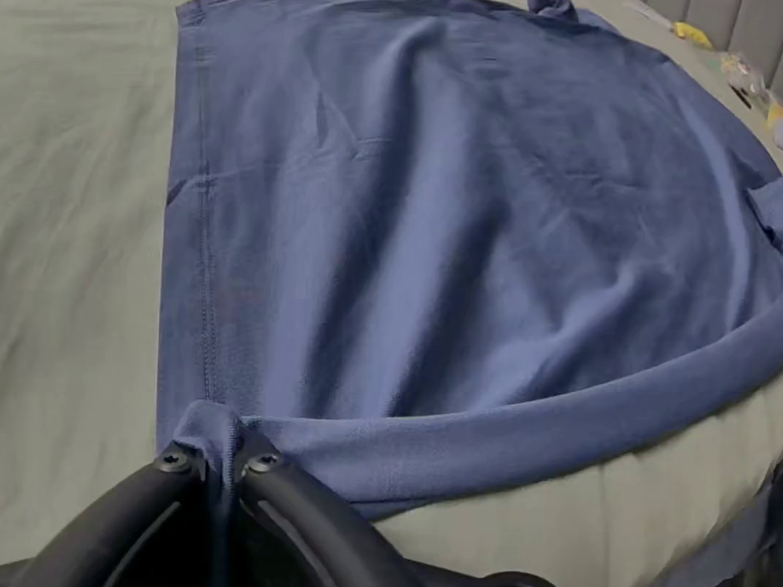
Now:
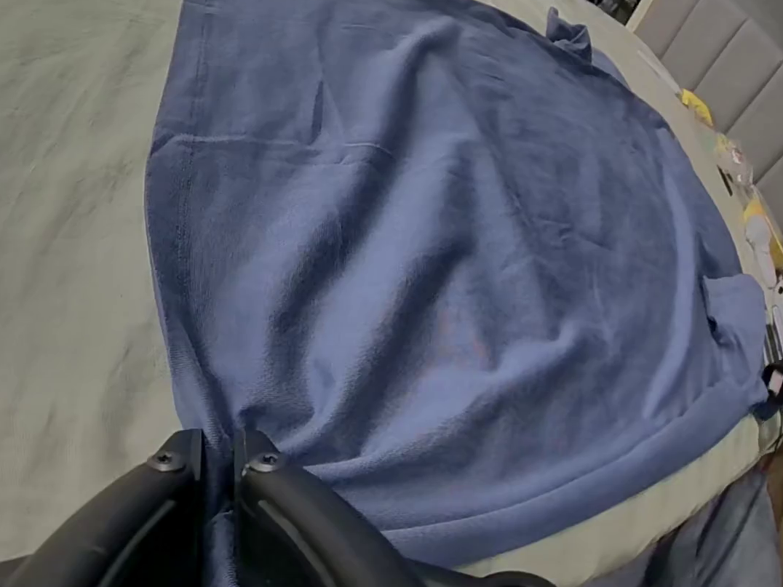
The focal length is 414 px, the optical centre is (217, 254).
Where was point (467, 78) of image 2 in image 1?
[461, 64]
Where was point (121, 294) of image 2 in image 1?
[158, 328]
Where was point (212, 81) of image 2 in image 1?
[216, 123]
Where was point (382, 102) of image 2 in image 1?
[382, 104]
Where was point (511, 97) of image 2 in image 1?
[510, 72]
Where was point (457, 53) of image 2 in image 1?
[446, 45]
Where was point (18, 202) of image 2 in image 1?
[49, 262]
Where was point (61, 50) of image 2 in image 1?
[72, 125]
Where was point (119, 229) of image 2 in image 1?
[148, 268]
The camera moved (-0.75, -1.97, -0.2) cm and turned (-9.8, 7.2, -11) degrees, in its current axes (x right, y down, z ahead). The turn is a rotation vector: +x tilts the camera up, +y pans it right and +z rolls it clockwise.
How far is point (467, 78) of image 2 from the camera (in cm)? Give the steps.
In image 1: (461, 64)
Lens distortion: too large to triangulate
Estimated depth: about 25.6 cm
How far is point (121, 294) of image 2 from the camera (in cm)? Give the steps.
In image 1: (158, 328)
Lens distortion: small
Corrected for the turn = (158, 328) rotated by (9.8, -7.2, 11) degrees = (98, 240)
Disparity in y = 240 - 294 = -54 px
Pixels from centre = 240 - 254 = -14 px
Depth = (focal length * move down - pixels from centre * move ahead) / disparity = (414 * (-1.97) - (-14) * (-0.2)) / (-54) = (-815.58 - 2.8) / (-54) = -818.38 / (-54) = 15.2 cm
